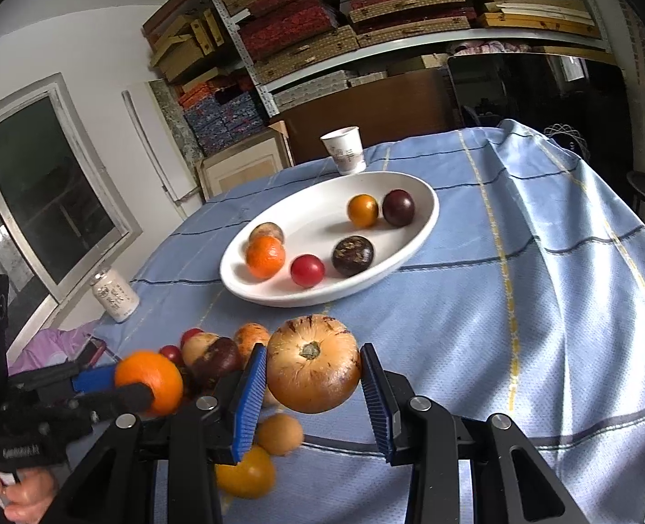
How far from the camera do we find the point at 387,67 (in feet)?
3.69

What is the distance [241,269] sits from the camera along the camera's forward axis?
0.32 metres

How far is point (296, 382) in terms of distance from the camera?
10.6 cm

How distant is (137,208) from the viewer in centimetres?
128.9

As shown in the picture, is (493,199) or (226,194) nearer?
(493,199)

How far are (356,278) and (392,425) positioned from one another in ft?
0.47

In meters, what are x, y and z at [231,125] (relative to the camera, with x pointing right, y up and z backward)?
(-0.546, 0.839, -1.491)

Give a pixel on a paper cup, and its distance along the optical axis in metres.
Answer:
(345, 153), 0.494 metres

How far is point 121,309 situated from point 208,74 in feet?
5.42

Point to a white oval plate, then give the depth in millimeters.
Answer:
[426,225], 230 millimeters

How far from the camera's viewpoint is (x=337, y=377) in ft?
0.35

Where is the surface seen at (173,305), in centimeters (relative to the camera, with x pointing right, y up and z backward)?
(-21.9, -6.2, -36.3)

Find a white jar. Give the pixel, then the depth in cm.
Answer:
(115, 295), 37.1 cm

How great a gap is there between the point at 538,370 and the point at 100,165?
5.663 ft

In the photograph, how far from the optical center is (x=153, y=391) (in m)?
0.13

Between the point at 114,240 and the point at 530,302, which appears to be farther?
the point at 114,240

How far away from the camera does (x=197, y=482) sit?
0.04m

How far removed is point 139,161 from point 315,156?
1011 millimetres

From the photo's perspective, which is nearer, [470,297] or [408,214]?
[470,297]

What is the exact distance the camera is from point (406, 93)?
106.1 centimetres
